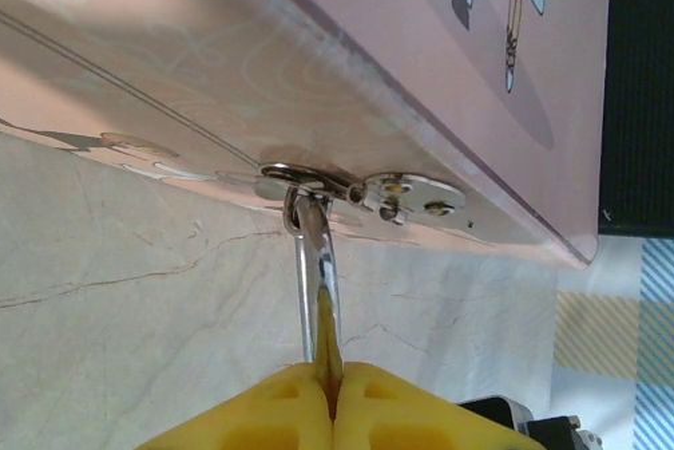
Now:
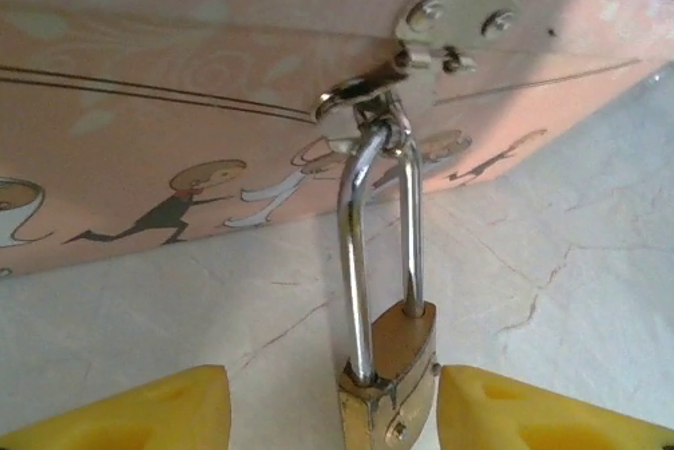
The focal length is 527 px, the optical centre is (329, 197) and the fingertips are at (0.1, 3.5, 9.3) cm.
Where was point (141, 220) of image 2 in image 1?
[52, 132]
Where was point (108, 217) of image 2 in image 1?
[24, 118]
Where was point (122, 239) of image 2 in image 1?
[22, 131]
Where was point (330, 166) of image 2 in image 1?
[244, 186]
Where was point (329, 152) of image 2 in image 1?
[251, 183]
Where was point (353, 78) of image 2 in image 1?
[310, 168]
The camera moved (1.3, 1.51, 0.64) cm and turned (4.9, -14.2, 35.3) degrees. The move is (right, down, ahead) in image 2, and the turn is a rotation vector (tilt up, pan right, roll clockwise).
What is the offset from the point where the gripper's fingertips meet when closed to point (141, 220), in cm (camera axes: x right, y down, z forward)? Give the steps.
In image 1: (52, 132)
Lens distortion: small
With the camera's turn undone = (52, 132) rotated by (-4.9, 14.2, -35.3) degrees = (219, 299)
Shift in y = 299 - 220 = 79 px
Pixels from centre = 299 - 197 = 102 px
Depth = (focal length * move down - pixels from centre * move ahead) / shift = (527 * 1.51 - 102 * 0.64) / 79 = (795.77 - 65.28) / 79 = 730.49 / 79 = 9.2 cm
Right of the camera = (x - centre x) * depth / focal length = (141 - 329) * 9.2 / 527 = -3.3 cm
Down from the camera = (y - centre y) * depth / focal length = (220 - 197) * 9.2 / 527 = 0.4 cm
Offset = (right, down, depth) - fingertips = (-3.3, 0.4, 9.2) - (0.1, 3.5, 9.3) = (-3.4, -3.1, -0.1) cm
Between the fingers? no
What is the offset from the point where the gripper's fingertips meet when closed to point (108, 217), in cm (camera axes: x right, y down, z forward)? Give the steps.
In image 1: (24, 118)
Lens distortion: small
With the camera's turn undone = (24, 118) rotated by (-4.9, 14.2, -35.3) degrees = (194, 302)
Shift in x = 194 - 108 = 86 px
Pixels from centre = 194 - 329 = -135 px
Depth = (focal length * move right - pixels from centre * move ahead) / shift = (527 * 1.3 - (-135) * 0.64) / 86 = (685.1 - (-86.4)) / 86 = 771.5 / 86 = 9.0 cm
Right of the camera = (x - centre x) * depth / focal length = (108 - 329) * 9.0 / 527 = -3.8 cm
Down from the camera = (y - centre y) * depth / focal length = (217 - 197) * 9.0 / 527 = 0.3 cm
Offset = (right, down, depth) - fingertips = (-3.8, 0.3, 9.0) - (0.1, 3.5, 9.3) = (-3.9, -3.2, -0.3) cm
Between the fingers? no
